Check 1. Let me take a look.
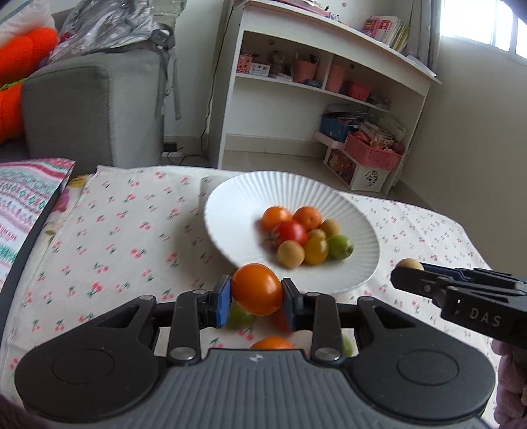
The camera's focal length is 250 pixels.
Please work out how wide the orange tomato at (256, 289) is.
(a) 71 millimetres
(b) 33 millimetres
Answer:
(b)
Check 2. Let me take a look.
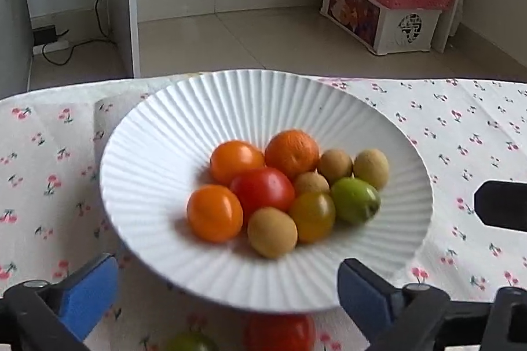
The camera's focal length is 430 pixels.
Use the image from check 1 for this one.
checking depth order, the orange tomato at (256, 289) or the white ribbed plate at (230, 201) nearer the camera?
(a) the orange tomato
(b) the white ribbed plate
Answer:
(a)
